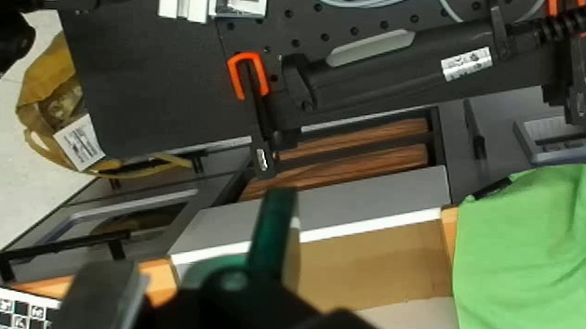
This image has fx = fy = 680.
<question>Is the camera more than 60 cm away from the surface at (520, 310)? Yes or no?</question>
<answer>yes</answer>
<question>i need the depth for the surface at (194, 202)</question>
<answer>approximately 43.9 in</answer>
